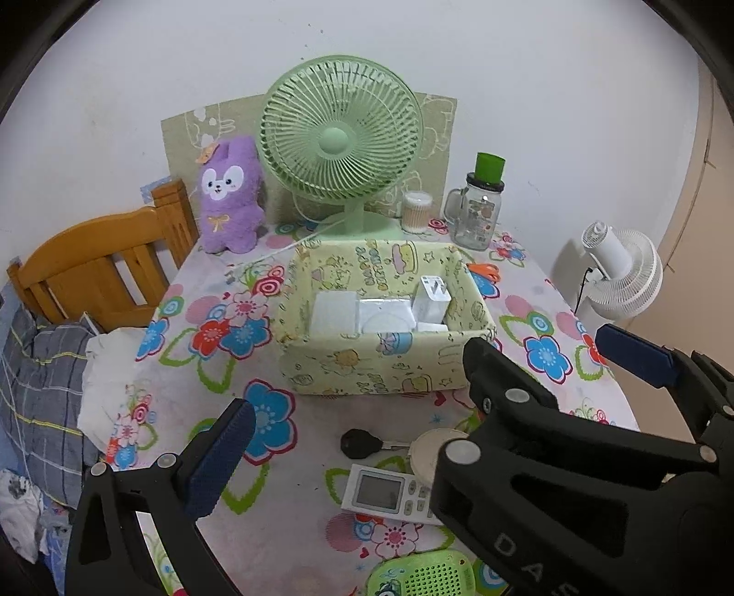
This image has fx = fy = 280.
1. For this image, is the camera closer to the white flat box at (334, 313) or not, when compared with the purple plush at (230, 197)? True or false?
true
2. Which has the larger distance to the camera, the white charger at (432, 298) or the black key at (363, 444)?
the white charger
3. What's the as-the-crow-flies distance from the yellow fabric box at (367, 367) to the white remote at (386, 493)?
11.4 cm
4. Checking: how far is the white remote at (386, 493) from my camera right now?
20.8 cm
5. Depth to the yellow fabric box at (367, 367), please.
24.7 cm
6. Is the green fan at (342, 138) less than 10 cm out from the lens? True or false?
false
